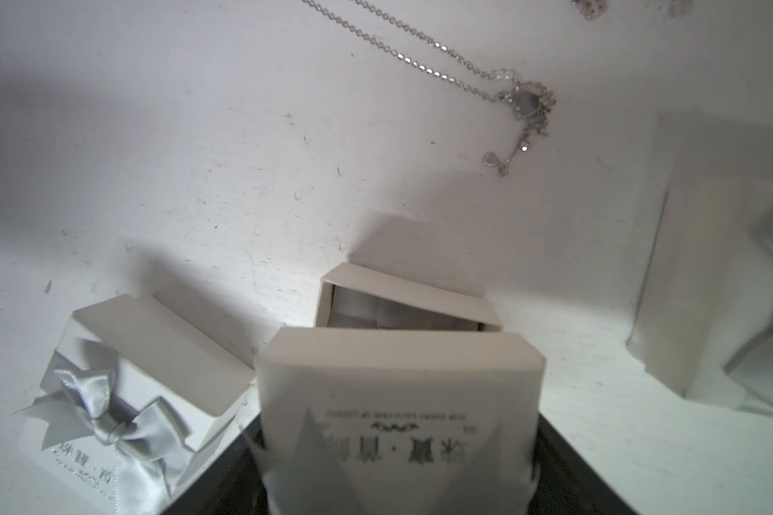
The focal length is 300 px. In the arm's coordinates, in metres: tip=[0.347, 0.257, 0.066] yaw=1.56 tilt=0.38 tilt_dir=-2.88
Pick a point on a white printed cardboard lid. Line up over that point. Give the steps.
White printed cardboard lid: pixel (400, 397)
Where the gripper would land: (401, 415)
Gap right in the picture ≈ 0.002 m
Gap up in the picture ≈ 0.019 m
Picture right, in the arm's axes = (cos(yaw), sin(yaw)) = (cos(1.56), sin(1.56)) = (0.011, 1.000)
Picture up, in the arm's axes = (-sin(yaw), cos(yaw)) = (-1.000, 0.011)
Move = gap right * picture right + gap up * picture up = 0.002 * (0.011, 1.000) + 0.019 * (-1.000, 0.011) = (-0.019, 0.002) m
Target = tip + move = (0.347, 0.257) + (-0.019, 0.002) = (0.328, 0.259) m
Length of the move = sqrt((-0.019)^2 + 0.002^2) = 0.019 m
Lined up already (within 0.02 m)? 0.019 < 0.02, so yes
